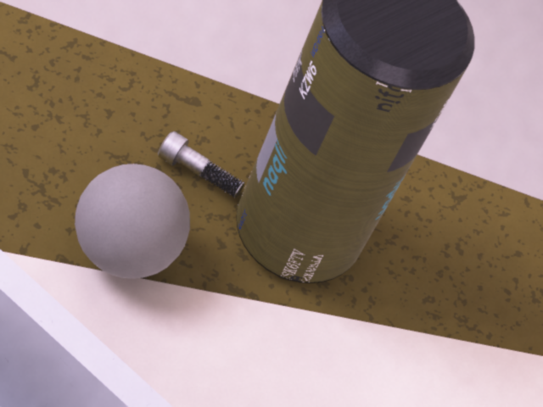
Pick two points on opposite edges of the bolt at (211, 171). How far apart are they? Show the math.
Real size ≈ 3.7 cm
Edges: (163, 141), (240, 190)
Size in pixels = √((240 - 163)² + (190 - 141)²) = 91 px
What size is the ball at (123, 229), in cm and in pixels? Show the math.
Real size ≈ 4.2 cm
Edges: (92, 261), (173, 180)
Size in pixels = √((173 - 92)² + (261 - 180)²) = 115 px
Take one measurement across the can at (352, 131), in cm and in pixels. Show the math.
Real size ≈ 5.2 cm
Edges: (280, 102), (414, 157)
Size in pixels = √((414 - 280)² + (157 - 102)²) = 145 px
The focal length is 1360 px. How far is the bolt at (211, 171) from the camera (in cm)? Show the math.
Depth = focal length × real size / size in pixels = 1360 × 3.7 / 91 = 55.3 cm
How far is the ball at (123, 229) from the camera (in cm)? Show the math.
Depth = focal length × real size / size in pixels = 1360 × 4.2 / 115 = 49.7 cm
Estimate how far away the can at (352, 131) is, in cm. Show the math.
Depth = focal length × real size / size in pixels = 1360 × 5.2 / 145 = 48.8 cm
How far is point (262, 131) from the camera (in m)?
0.577
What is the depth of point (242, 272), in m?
0.535
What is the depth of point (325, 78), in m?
0.447
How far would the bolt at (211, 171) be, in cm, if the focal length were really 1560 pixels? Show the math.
Depth = focal length × real size / size in pixels = 1560 × 3.7 / 91 = 63.4 cm
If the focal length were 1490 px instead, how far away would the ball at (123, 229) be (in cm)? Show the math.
Depth = focal length × real size / size in pixels = 1490 × 4.2 / 115 = 54.4 cm
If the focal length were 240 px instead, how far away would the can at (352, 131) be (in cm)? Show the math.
Depth = focal length × real size / size in pixels = 240 × 5.2 / 145 = 8.6 cm
